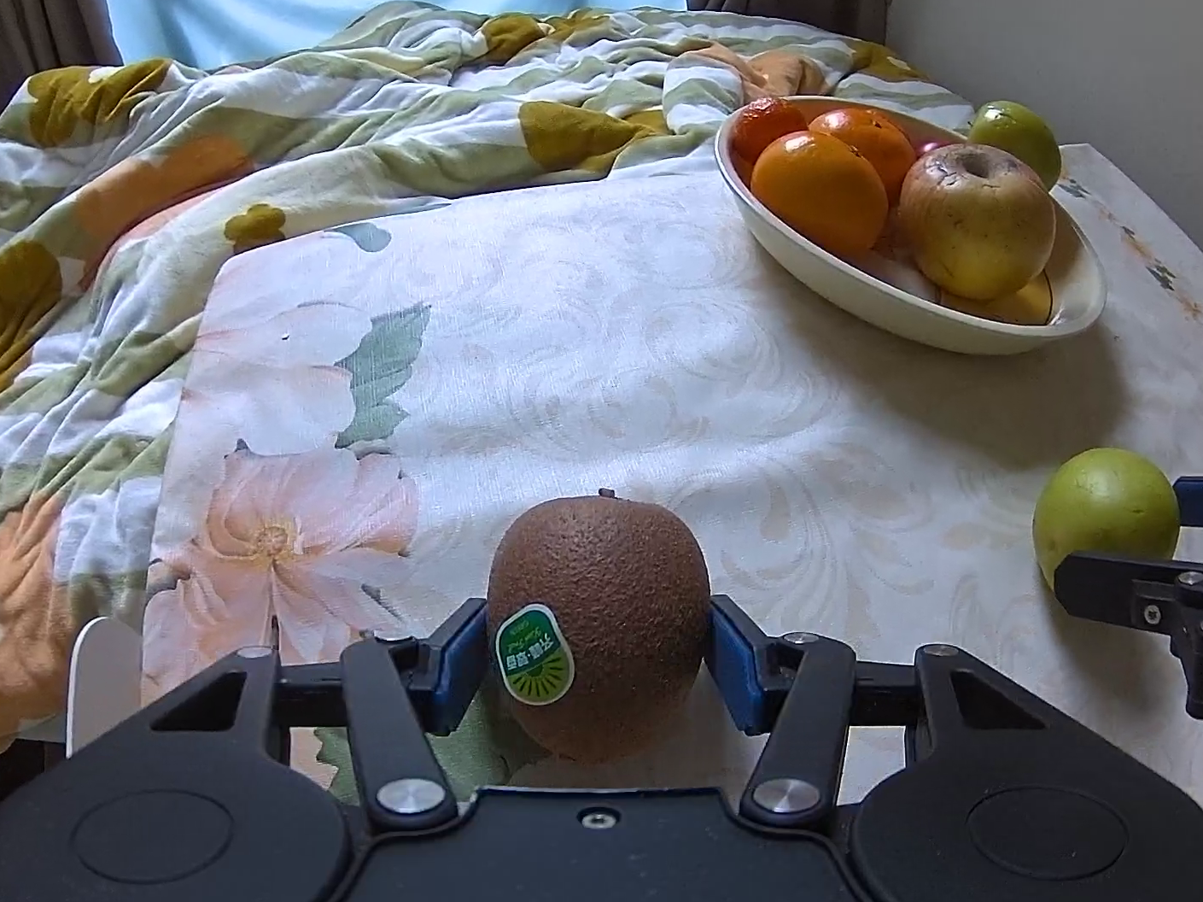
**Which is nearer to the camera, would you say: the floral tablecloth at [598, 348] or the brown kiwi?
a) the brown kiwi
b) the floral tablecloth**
a) the brown kiwi

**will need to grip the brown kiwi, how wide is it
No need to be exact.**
2 inches

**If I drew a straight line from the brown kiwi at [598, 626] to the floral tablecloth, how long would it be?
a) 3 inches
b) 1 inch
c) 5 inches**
c) 5 inches

